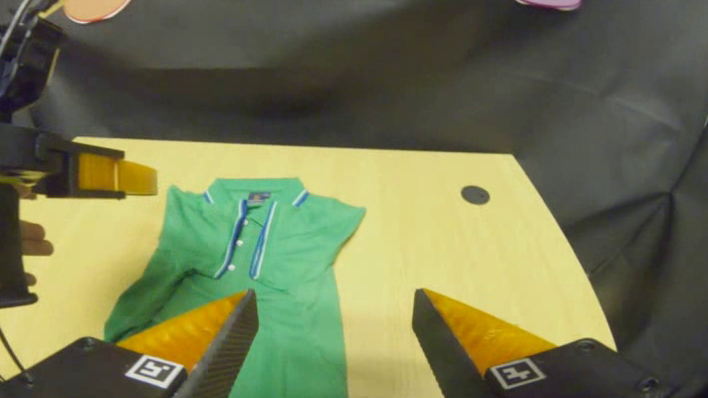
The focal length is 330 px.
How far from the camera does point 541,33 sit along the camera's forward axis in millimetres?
422

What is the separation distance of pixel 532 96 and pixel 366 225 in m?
0.43

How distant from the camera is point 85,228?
0.40m

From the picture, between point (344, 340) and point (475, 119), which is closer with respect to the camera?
point (344, 340)

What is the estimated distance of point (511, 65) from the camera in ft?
1.60

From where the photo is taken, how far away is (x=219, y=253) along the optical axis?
40.1 centimetres

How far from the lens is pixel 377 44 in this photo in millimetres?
489

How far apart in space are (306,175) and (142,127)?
47.4 cm

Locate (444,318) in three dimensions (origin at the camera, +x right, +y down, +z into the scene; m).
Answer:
(0.038, 0.058, 0.122)

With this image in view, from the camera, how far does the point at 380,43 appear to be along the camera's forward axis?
1.599ft

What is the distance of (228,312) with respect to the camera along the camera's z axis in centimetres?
12.6

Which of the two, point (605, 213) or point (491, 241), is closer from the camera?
point (491, 241)

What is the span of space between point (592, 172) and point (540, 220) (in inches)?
7.93

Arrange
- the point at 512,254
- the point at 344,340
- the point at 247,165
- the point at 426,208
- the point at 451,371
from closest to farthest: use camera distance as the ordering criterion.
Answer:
the point at 451,371, the point at 344,340, the point at 512,254, the point at 426,208, the point at 247,165

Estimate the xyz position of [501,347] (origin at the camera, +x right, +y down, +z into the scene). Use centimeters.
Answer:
(5.3, 6.3, 9.5)

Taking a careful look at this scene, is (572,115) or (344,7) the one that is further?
(572,115)

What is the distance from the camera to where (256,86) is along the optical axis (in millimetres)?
565

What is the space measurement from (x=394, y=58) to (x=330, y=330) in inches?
19.39

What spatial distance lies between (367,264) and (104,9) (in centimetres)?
80.3

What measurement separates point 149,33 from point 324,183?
0.51 metres

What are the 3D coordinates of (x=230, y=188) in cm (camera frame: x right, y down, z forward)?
(-20.6, -1.6, 50.7)

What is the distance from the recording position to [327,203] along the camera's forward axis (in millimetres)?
496

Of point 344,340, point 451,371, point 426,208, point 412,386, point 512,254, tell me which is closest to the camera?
point 451,371
